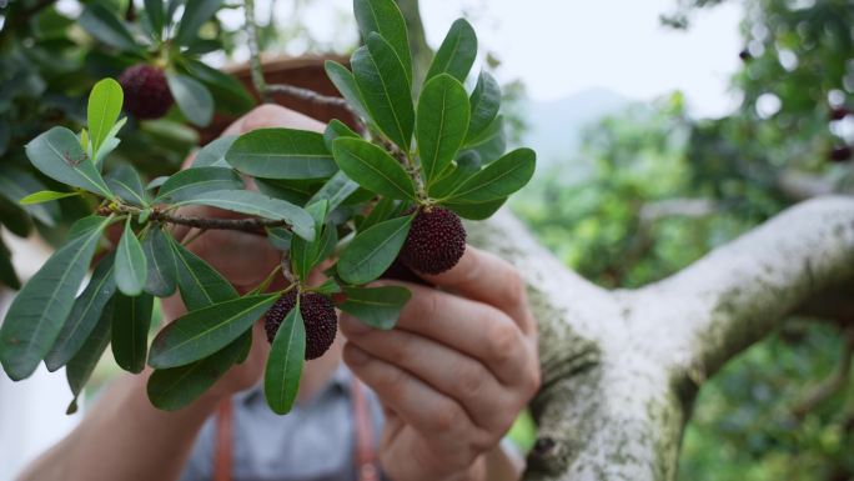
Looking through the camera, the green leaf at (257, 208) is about 44.8 centimeters away.
